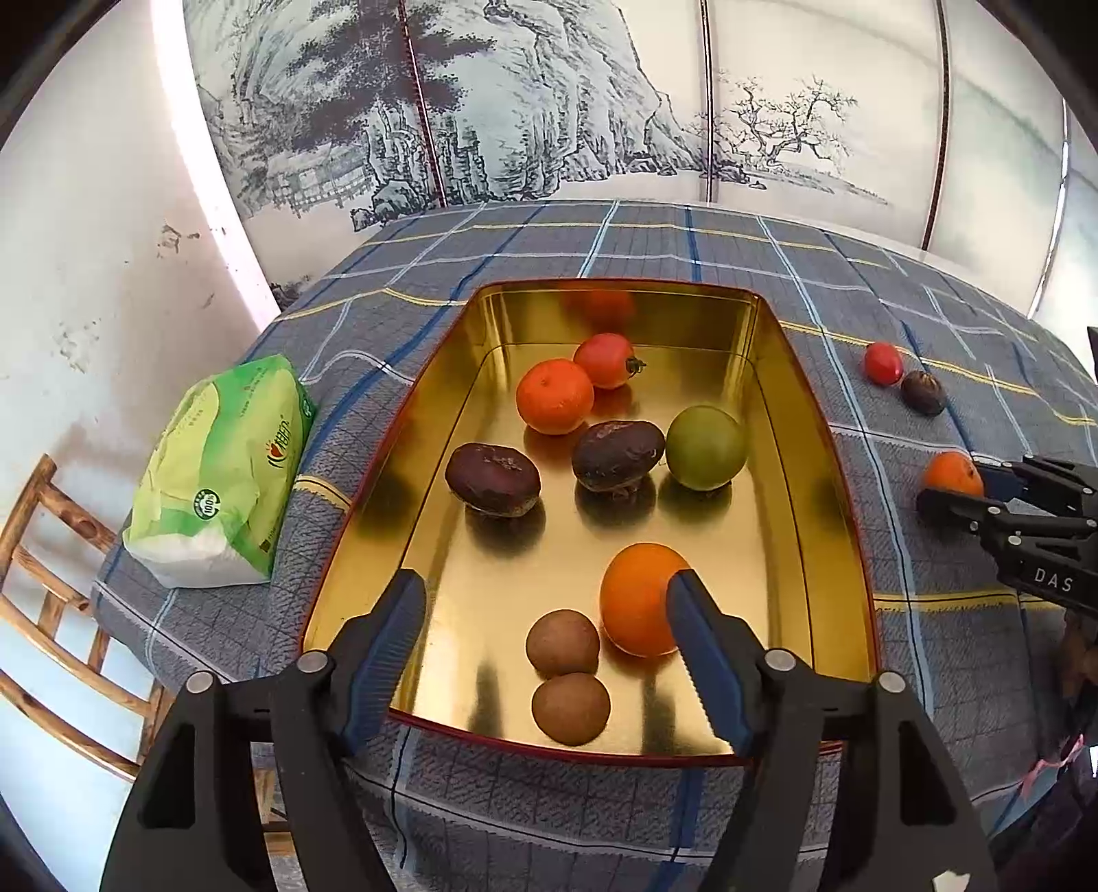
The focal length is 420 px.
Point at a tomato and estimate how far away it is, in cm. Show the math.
Position in the image: (604, 359)
Opposite edges: (591, 338), (626, 382)
Size in pixels = √((626 - 591)² + (382 - 338)²) = 56 px
Real size ≈ 3.2 cm
Depth = focal length · real size / size in pixels = 420 · 3.2 / 56 = 24.0 cm
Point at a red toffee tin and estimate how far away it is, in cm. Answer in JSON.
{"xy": [817, 440], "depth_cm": 15.0}
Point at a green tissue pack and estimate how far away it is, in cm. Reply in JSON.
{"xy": [220, 474], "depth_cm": 16.5}
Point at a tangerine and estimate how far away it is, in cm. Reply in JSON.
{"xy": [554, 396], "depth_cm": 20.1}
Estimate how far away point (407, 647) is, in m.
0.09
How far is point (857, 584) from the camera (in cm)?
10.5
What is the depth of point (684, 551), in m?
0.17
